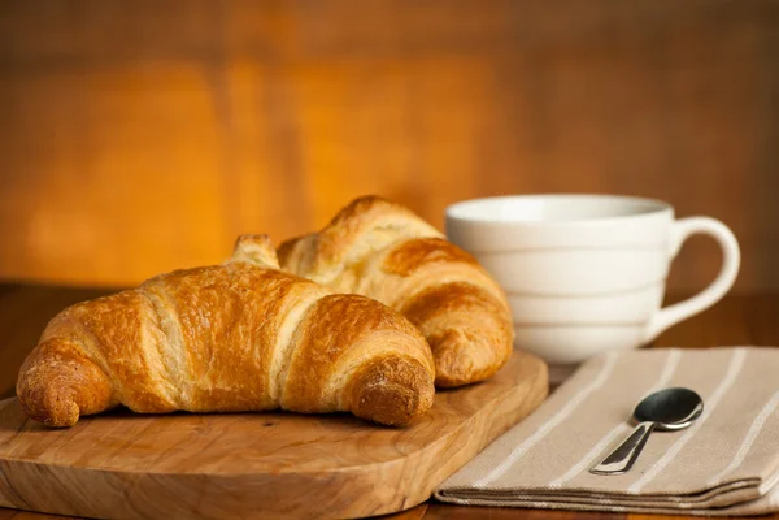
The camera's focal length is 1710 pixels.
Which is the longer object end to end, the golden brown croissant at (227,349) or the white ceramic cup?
the golden brown croissant

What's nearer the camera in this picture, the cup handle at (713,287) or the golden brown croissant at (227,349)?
the golden brown croissant

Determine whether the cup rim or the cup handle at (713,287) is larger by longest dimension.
the cup rim

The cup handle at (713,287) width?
approx. 3.0 centimeters

